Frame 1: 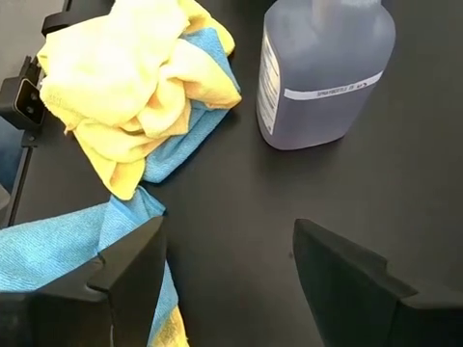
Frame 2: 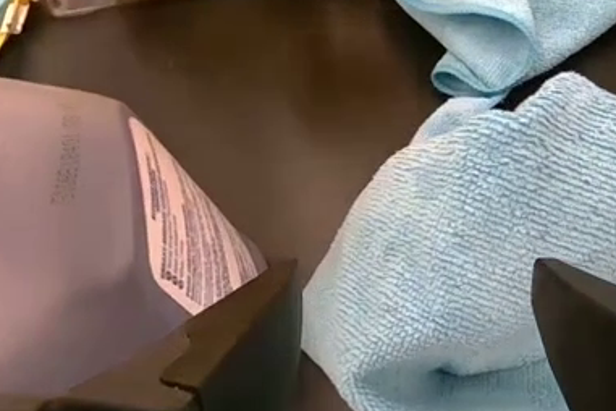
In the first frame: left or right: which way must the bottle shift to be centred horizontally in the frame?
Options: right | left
left
